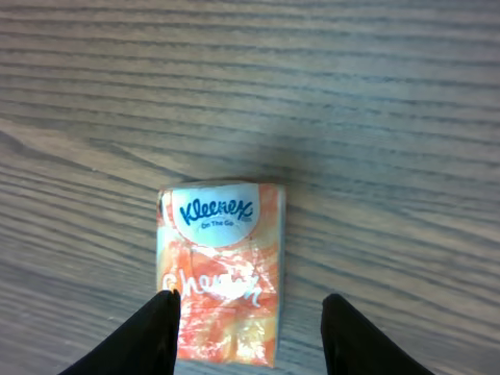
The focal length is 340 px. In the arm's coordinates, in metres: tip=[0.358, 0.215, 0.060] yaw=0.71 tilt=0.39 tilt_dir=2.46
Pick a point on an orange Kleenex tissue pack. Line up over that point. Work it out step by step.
Orange Kleenex tissue pack: pixel (220, 218)
Where the gripper would land: (261, 267)
Offset right in the image ≈ -0.016 m
Offset up in the image ≈ 0.020 m
Image right, in the arm's axes = (cos(yaw), sin(yaw)) = (cos(0.71), sin(0.71)) = (0.758, 0.652)
Image up, in the arm's axes = (-sin(yaw), cos(yaw)) = (-0.652, 0.758)
Move = offset right × image right + offset up × image up = -0.016 × (0.758, 0.652) + 0.020 × (-0.652, 0.758) = (-0.025, 0.005) m
Target = tip + move = (0.358, 0.215) + (-0.025, 0.005) = (0.333, 0.220) m
Distance to move = √((-0.025)² + 0.005²) = 0.025 m
Lined up before the move (within 0.02 m)? 0.025 ≥ 0.02, so no
